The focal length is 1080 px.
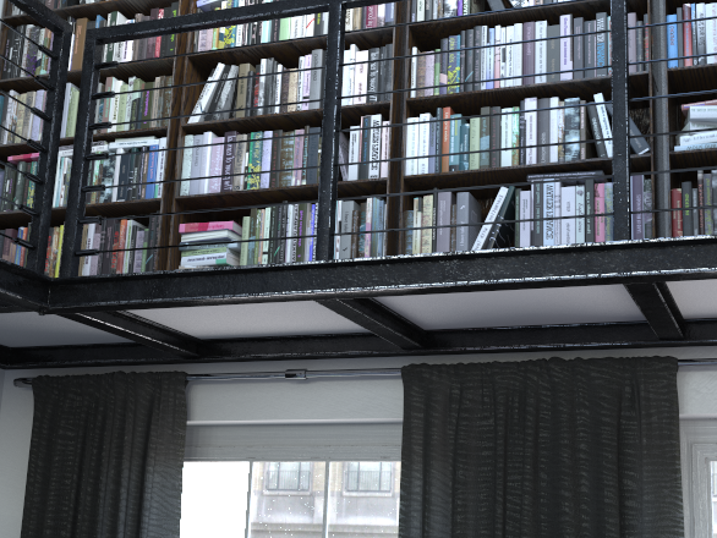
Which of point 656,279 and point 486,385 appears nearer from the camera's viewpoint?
point 656,279

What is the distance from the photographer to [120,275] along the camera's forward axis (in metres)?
3.25

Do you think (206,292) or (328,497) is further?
(328,497)

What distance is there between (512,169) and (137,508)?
1.83 m

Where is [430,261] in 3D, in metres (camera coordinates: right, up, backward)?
(0.19, 0.02, -2.91)

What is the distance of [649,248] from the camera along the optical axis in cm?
269

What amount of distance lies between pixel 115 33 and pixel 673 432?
217 cm

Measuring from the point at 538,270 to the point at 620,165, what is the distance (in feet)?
1.13

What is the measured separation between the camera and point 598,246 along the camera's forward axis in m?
2.71

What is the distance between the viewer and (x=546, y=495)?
3467mm

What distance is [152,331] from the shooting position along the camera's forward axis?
387 centimetres

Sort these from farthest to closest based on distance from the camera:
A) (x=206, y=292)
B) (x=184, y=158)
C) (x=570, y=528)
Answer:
(x=184, y=158) → (x=570, y=528) → (x=206, y=292)

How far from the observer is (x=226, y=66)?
4167 mm

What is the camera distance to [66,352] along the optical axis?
4.37 metres

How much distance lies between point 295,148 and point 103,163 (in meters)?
0.82

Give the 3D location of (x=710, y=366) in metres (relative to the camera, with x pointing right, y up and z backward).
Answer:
(1.12, -0.31, -3.38)

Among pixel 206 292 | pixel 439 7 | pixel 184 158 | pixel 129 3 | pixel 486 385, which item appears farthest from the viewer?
pixel 129 3

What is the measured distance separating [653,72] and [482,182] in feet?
2.22

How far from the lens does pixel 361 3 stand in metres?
3.22

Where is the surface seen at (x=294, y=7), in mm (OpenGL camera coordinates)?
(-190, 781, -3284)

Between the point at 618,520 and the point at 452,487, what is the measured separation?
0.57 m

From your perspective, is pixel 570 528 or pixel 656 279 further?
pixel 570 528

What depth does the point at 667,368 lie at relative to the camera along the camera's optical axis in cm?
340
